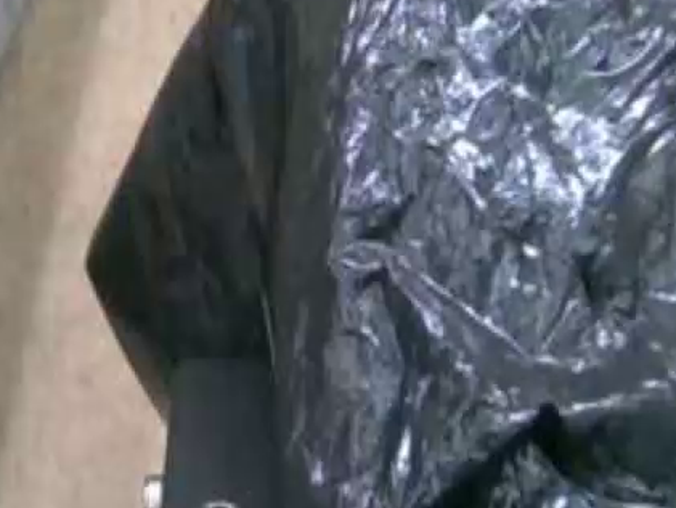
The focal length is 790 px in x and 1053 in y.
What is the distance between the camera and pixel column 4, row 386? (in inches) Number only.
19.3
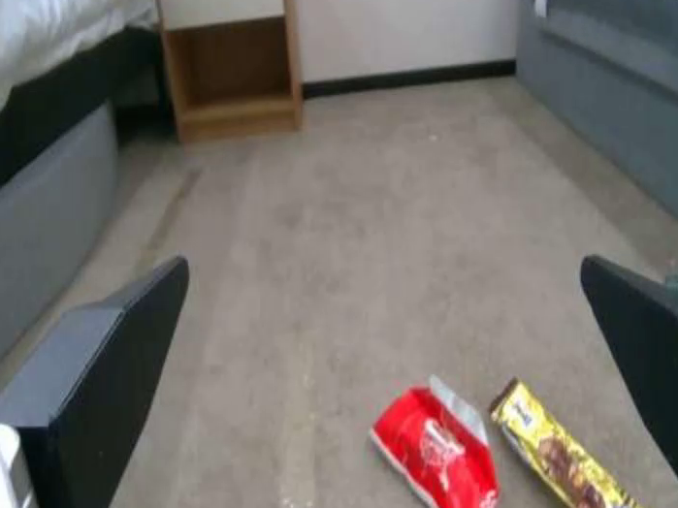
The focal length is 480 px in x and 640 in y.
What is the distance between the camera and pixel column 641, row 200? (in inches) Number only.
39.7
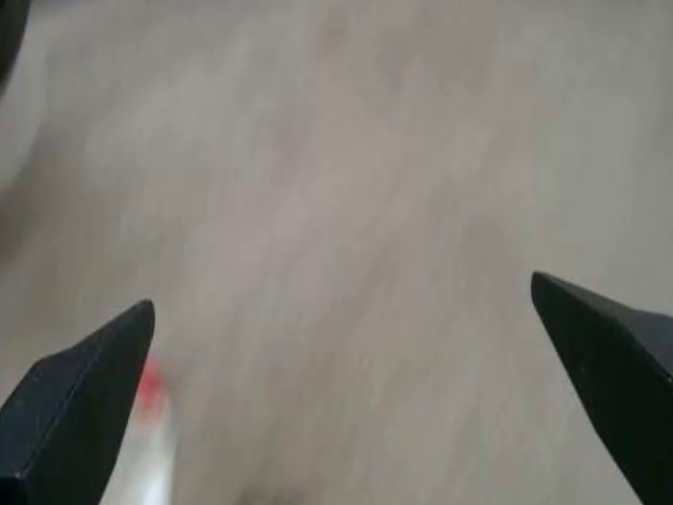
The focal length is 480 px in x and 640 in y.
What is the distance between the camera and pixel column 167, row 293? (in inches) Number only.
18.0
